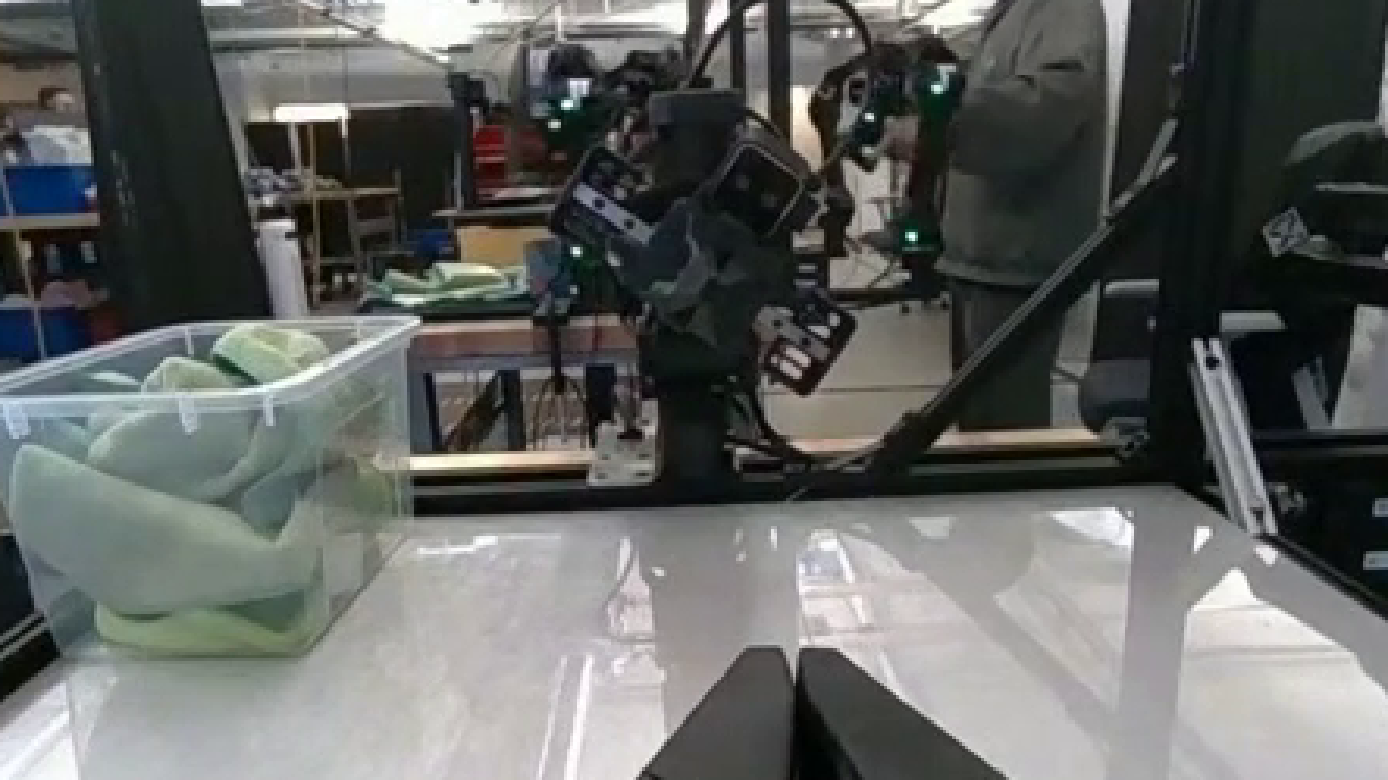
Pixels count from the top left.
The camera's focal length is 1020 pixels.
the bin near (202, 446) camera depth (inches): 20.6
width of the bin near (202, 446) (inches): 9.4
